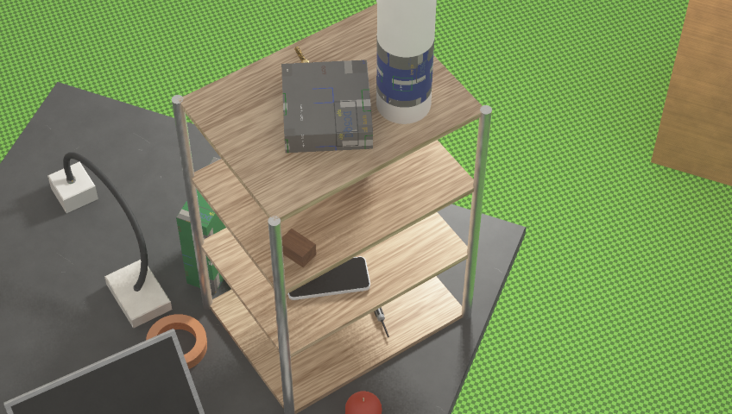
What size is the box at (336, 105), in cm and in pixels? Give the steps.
Actual size ≈ 13.5 cm
Opposite edges: (283, 108), (370, 104)
Size in pixels = sqrt((370 - 283)^2 + (108 - 104)^2) = 87 px
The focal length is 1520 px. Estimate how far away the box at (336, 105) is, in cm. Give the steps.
Distance from the camera = focal length * actual size / size in pixels = 1520 * 13.5 / 87 = 235.9 cm
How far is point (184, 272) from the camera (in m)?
2.97
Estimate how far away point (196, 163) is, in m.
3.13
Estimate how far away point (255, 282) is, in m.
2.70
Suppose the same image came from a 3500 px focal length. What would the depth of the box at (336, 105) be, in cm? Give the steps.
Distance from the camera = focal length * actual size / size in pixels = 3500 * 13.5 / 87 = 543.1 cm
